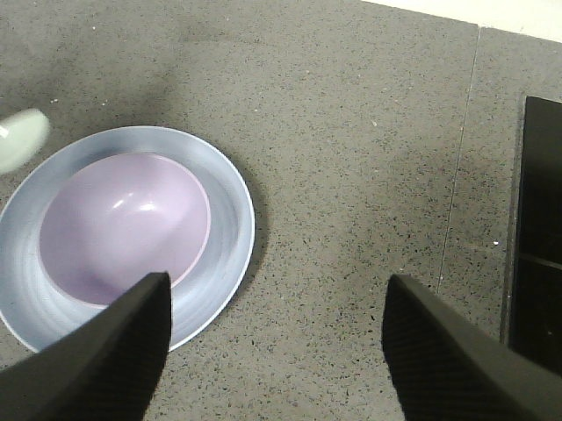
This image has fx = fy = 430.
- required lateral move for the bowl @ (129, 217): Left
- end effector to the bowl @ (129, 217) axial: 26.6 cm
